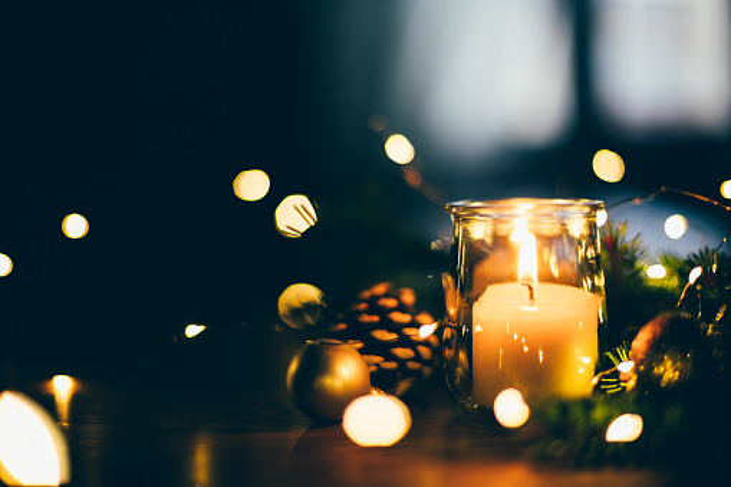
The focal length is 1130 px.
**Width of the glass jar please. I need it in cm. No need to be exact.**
7

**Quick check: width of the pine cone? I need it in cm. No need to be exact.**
5

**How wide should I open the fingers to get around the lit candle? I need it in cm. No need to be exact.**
5

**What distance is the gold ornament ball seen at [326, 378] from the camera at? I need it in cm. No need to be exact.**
51

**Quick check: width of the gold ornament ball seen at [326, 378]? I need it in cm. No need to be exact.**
4

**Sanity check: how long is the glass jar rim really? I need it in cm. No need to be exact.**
7

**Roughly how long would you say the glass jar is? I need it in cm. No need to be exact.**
10

